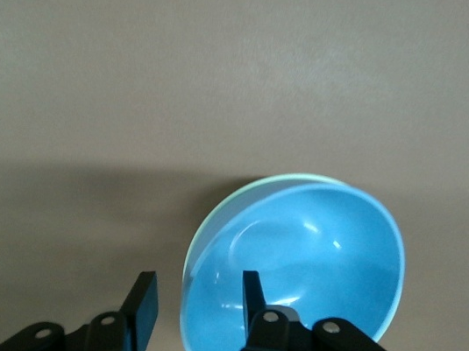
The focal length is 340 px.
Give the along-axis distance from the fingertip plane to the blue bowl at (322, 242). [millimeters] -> Approximately 72 millimetres
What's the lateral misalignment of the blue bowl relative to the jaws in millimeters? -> Right by 81 millimetres
